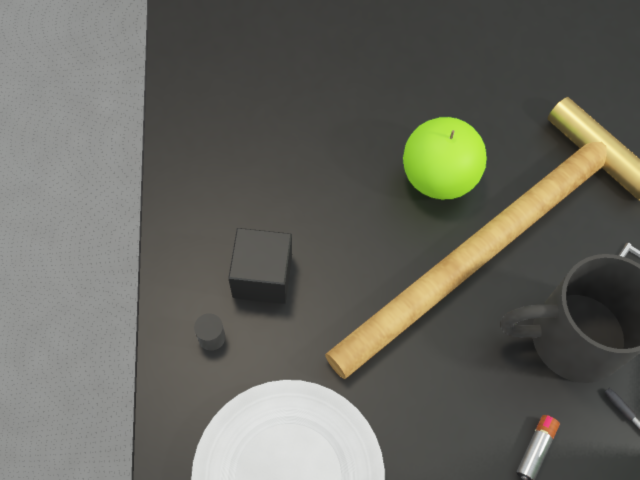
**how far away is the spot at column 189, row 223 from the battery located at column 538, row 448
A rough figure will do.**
34 cm

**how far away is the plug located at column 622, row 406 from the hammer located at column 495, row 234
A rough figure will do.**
17 cm

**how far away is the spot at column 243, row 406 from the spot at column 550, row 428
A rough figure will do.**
23 cm

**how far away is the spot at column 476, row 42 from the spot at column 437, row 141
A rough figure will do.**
18 cm

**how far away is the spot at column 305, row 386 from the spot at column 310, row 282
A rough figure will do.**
9 cm

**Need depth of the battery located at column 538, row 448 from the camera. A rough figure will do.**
59 cm

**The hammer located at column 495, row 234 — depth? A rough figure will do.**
65 cm

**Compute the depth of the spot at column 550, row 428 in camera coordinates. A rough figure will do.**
60 cm

